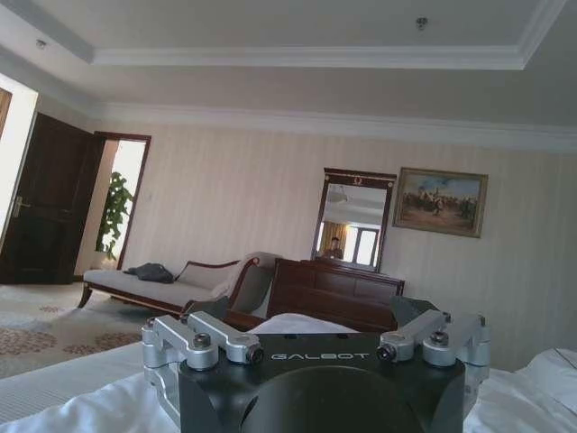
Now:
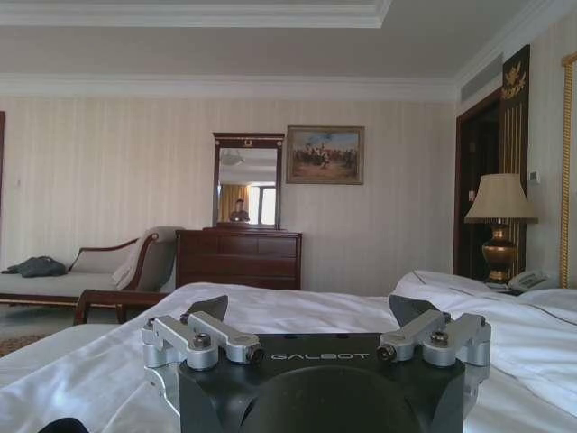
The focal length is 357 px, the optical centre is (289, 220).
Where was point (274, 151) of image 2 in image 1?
[383, 191]
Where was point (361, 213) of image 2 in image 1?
[474, 269]
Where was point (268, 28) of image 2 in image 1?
[395, 69]
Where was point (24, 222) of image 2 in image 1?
[148, 231]
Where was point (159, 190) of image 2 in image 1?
[265, 218]
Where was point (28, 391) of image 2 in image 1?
[139, 390]
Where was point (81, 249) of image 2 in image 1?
[188, 262]
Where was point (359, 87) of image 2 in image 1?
[485, 132]
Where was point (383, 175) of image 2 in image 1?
[506, 230]
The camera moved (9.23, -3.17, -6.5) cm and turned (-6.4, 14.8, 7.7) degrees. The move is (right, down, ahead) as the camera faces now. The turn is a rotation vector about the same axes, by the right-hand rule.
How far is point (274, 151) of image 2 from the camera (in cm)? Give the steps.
Match in image 1: (383, 191)
Lens distortion: small
Without the rotation = (383, 191) rotated by (6.4, -14.8, -7.7) degrees = (282, 146)
Shift in x = 282 − 274 = 8 px, too small to triangulate
Depth ≈ 365.6 cm
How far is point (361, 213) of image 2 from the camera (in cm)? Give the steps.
Match in image 1: (474, 269)
Lens distortion: small
Without the rotation = (474, 269) rotated by (6.4, -14.8, -7.7) degrees = (370, 209)
Shift in x = 370 − 361 = 9 px, too small to triangulate
Depth ≈ 365.1 cm
